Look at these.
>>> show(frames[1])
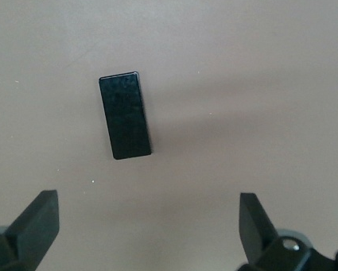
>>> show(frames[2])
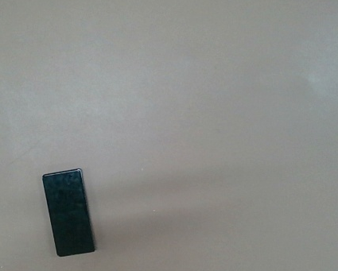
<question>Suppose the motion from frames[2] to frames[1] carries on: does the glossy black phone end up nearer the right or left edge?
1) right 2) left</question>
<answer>1</answer>
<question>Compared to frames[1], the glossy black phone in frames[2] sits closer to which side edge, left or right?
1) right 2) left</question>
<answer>2</answer>
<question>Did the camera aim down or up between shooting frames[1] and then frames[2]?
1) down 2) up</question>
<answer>2</answer>
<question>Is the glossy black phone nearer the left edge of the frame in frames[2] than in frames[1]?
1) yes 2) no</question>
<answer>1</answer>
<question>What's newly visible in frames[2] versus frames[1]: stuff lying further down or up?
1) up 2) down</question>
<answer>1</answer>
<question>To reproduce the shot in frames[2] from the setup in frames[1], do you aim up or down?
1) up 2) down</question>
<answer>1</answer>
